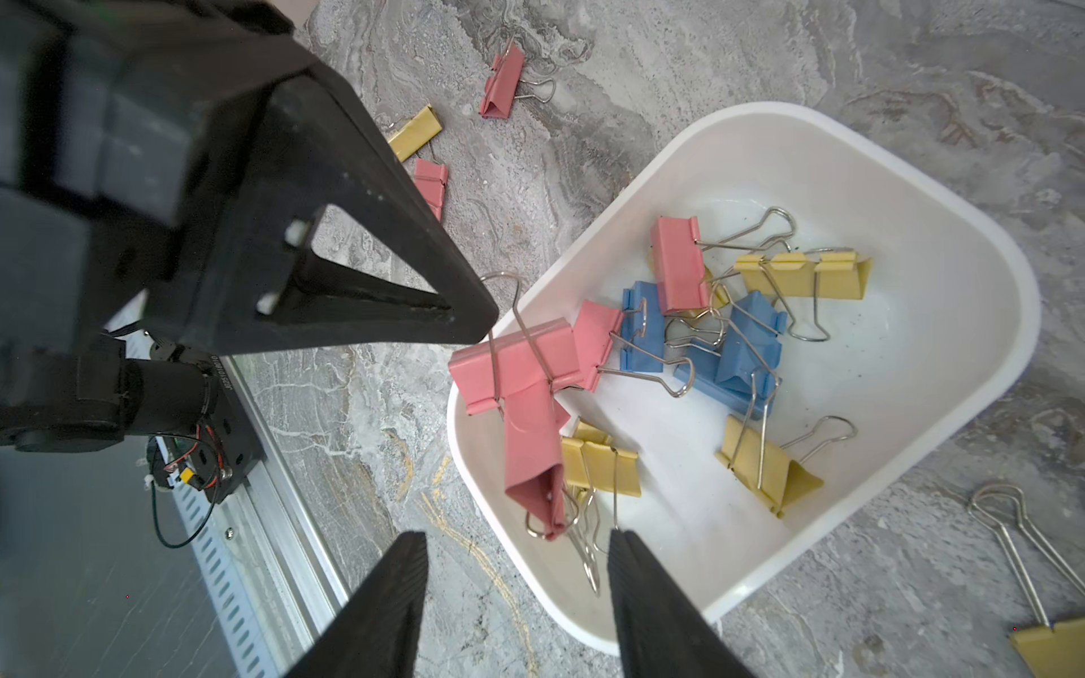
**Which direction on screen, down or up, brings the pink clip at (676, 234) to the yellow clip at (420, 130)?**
up

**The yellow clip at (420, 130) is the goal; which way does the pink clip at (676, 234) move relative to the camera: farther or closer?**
farther

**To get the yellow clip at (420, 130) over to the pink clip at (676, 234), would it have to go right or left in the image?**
right

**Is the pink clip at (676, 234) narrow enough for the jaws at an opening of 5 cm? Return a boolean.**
true

